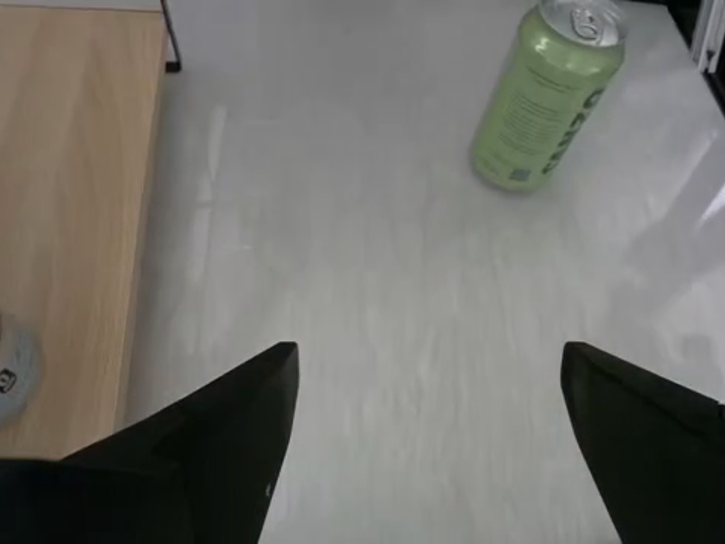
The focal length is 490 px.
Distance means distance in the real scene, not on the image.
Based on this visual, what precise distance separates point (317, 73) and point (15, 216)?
0.245 metres

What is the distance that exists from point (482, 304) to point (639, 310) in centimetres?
11.3

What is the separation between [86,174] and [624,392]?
289mm

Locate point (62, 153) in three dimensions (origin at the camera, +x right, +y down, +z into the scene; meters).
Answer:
(-0.170, -0.067, 0.283)

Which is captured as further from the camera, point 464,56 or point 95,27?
point 464,56

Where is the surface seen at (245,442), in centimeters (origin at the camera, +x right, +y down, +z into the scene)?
(-1.8, 2.6, 7.6)

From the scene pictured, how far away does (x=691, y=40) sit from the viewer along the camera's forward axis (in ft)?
1.604

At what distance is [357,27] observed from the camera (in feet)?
1.445

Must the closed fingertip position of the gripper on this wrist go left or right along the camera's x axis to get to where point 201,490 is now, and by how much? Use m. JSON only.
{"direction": "left", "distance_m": 0.035}

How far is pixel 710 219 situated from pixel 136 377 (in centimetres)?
42.5

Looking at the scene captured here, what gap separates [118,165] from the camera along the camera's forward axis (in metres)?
0.283

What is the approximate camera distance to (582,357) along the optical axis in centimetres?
9.5

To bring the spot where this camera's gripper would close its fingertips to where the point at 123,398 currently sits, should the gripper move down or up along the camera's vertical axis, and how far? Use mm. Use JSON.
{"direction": "down", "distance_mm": 38}

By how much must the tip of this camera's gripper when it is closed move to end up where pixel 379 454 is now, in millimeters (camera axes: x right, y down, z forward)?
(-5, 78, 154)

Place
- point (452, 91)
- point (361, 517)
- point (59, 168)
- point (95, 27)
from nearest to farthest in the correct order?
point (361, 517)
point (59, 168)
point (95, 27)
point (452, 91)

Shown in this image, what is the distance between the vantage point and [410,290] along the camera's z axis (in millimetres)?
315

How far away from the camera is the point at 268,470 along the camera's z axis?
8.7 centimetres

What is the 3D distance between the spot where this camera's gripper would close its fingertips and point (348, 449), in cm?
17.3

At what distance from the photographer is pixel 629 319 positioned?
0.322 m

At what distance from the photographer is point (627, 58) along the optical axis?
1.532 ft

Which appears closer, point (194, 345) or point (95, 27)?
point (194, 345)

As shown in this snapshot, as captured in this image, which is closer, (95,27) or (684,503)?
(684,503)

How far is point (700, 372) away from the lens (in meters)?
0.308

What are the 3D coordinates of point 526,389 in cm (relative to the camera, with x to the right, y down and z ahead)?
(9.9, 7.1, 29.0)

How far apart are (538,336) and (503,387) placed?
4.5cm

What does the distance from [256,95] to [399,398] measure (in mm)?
256

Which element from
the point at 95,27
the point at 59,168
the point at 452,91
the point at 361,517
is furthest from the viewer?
the point at 452,91
